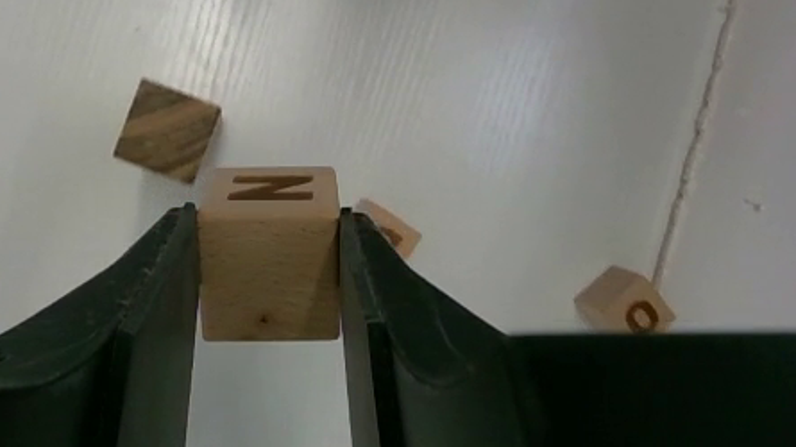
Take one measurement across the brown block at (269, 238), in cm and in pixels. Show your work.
Physical size ≈ 3.9 cm
Endpoints: (269, 168), (269, 338)
Size in pixels = 338 − 168 = 170 px
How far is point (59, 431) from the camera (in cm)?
6.3
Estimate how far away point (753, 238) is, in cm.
38.6
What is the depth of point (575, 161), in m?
0.38
